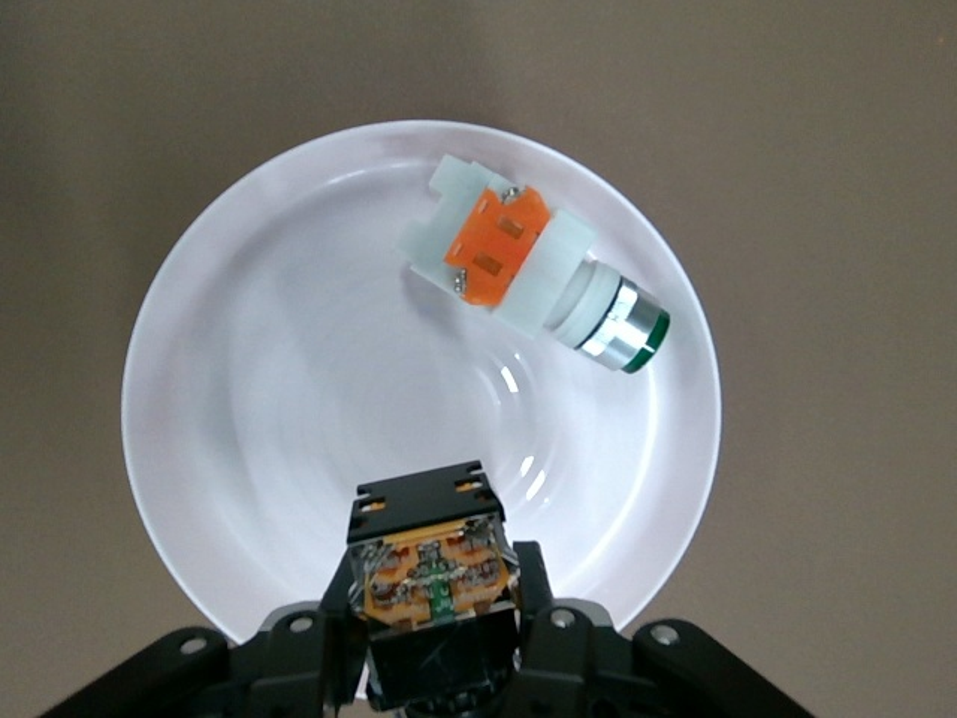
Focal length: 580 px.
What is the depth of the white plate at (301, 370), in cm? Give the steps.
Actual size: about 18.1 cm
Opposite edges: (123, 387), (714, 366)
Size in the image = sqrt((714 - 123)^2 + (387 - 366)^2) = 591 px
Depth = focal length * actual size / size in the image = 580 * 18.1 / 591 = 17.8 cm
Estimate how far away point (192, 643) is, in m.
0.106
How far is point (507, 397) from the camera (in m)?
0.195
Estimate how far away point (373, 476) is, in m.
0.195
